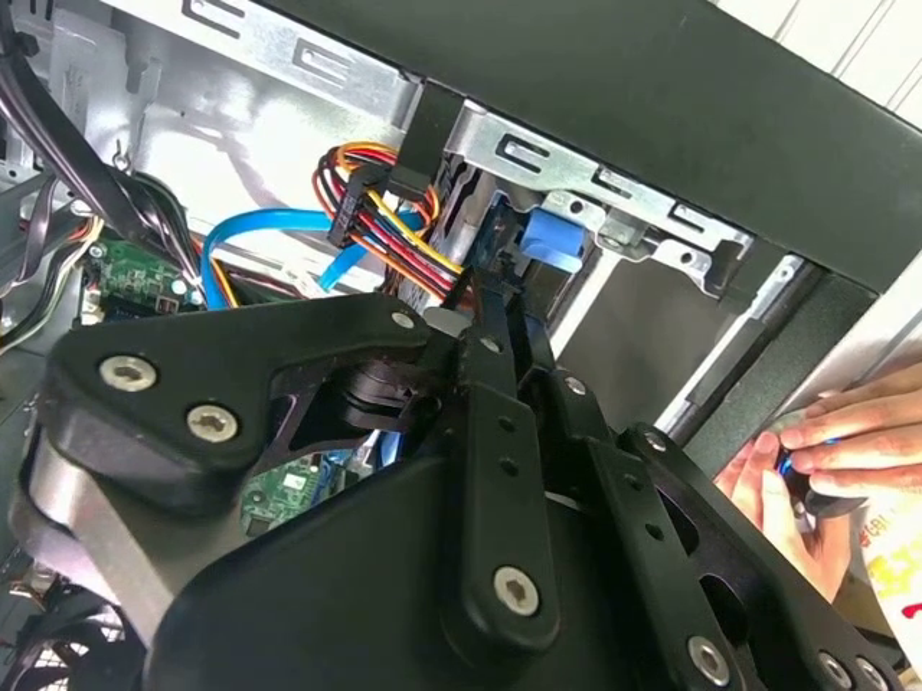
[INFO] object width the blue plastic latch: 16 millimeters.
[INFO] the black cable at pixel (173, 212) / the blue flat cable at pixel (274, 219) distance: 75 millimeters.
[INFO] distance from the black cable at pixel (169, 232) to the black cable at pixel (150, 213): 13 millimeters.
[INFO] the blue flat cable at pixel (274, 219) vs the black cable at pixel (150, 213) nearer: The blue flat cable.
